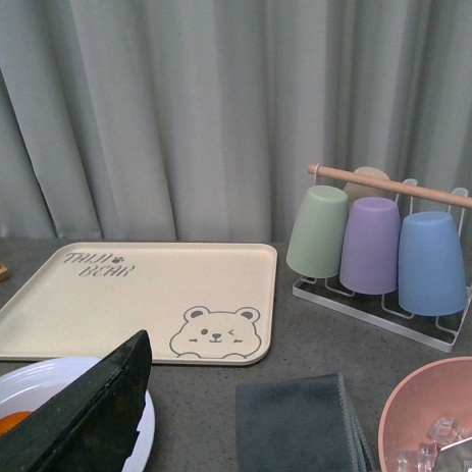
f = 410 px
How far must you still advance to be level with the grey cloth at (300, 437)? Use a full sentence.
Ignoring sideways offset, the grey cloth is ahead of the fingertips along the approach axis by 17.1 cm.
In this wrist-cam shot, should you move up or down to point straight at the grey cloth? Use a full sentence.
Pointing the TCP at the grey cloth means moving it in the image down.
